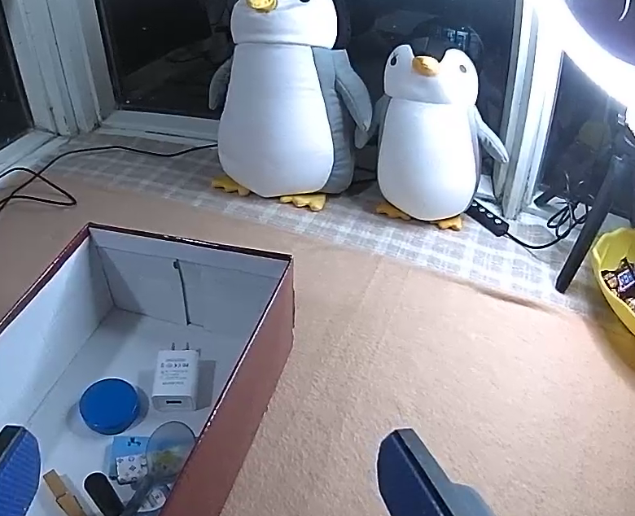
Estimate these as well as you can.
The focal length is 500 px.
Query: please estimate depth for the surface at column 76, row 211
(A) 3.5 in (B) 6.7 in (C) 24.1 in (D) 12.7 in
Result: C
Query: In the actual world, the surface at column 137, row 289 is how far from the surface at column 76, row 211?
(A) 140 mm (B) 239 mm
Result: B
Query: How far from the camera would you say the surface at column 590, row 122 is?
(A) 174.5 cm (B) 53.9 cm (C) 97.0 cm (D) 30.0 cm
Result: B
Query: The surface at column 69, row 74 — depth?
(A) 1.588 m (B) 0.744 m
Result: B
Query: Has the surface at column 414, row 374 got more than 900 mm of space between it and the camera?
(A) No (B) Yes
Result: A
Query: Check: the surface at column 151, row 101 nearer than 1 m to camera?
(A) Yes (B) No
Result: A
